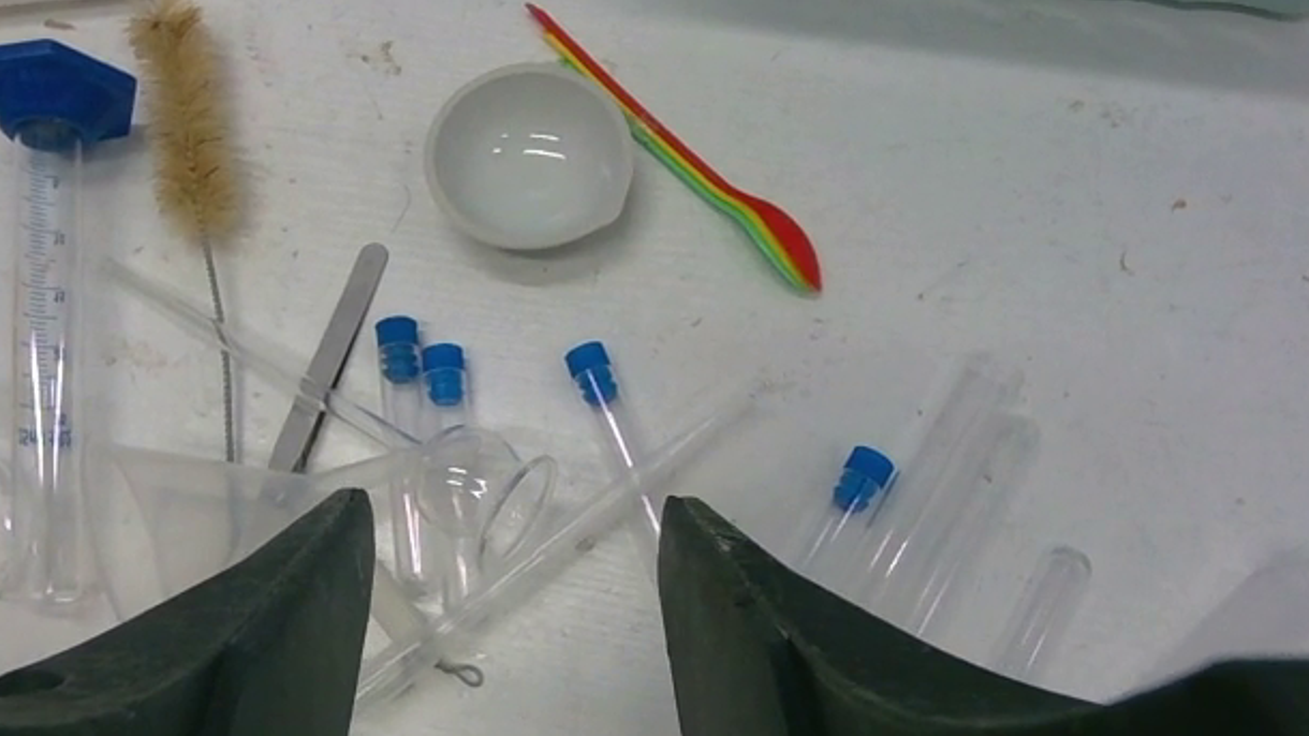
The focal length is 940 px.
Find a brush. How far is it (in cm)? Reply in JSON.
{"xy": [168, 35], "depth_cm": 31.4}
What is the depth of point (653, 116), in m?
0.314
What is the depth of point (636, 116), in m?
0.313
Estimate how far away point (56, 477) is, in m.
0.288
